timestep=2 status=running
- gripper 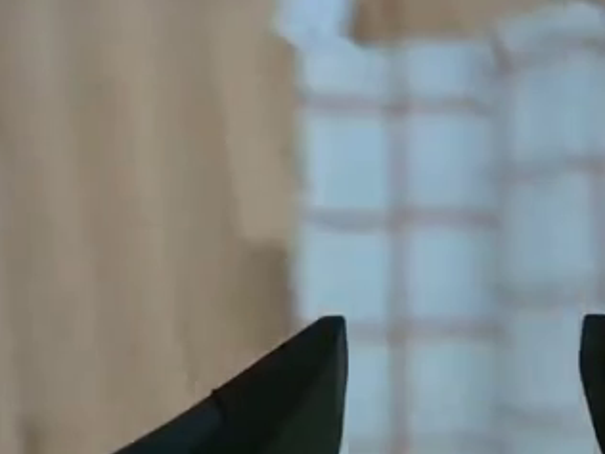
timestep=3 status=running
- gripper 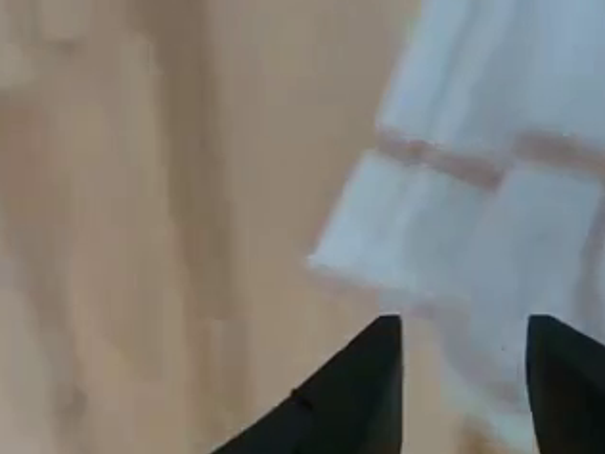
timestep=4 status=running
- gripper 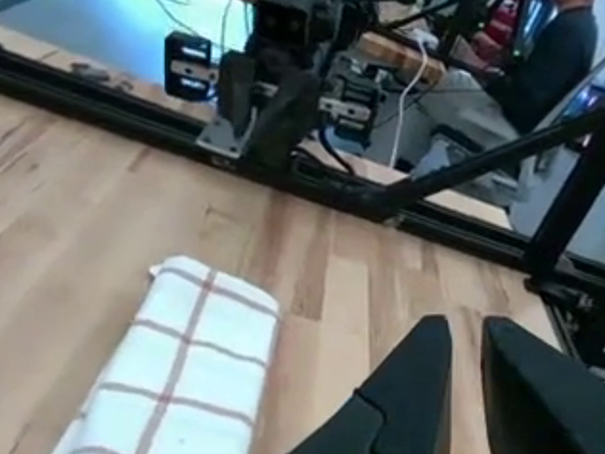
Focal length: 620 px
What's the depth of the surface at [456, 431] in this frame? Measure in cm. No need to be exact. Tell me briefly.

Somewhere near 50 cm.

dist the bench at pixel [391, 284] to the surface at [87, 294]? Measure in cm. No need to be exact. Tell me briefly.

My estimate is 31 cm.

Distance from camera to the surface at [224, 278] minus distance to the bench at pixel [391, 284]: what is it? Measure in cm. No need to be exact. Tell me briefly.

Around -13 cm, I think.

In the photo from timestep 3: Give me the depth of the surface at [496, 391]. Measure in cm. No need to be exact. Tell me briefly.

Approximately 19 cm.

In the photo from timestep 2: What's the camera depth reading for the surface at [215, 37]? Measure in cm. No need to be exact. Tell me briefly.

It's 34 cm away.

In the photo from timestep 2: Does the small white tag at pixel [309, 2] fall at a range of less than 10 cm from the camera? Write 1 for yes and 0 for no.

0

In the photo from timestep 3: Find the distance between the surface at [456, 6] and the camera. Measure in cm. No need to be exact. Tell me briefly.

I'd estimate 17 cm.

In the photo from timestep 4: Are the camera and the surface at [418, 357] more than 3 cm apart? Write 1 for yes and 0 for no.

1

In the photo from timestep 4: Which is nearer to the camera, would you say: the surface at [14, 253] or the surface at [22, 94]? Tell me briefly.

The surface at [14, 253] is closer to the camera.

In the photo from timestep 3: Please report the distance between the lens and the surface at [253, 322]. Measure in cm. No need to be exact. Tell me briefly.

The surface at [253, 322] sits about 22 cm away.

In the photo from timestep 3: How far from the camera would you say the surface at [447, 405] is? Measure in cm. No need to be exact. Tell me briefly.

Close to 19 cm.

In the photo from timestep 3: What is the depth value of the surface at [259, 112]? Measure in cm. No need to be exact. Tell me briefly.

Looks like 20 cm.

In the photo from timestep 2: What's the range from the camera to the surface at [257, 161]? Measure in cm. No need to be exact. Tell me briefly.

Looks like 33 cm.

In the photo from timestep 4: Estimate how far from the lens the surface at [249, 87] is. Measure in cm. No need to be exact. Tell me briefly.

Approximately 55 cm.

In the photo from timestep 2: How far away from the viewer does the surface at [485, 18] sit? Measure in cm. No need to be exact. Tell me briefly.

Approximately 31 cm.

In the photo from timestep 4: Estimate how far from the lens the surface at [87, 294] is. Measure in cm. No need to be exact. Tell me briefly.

Close to 51 cm.

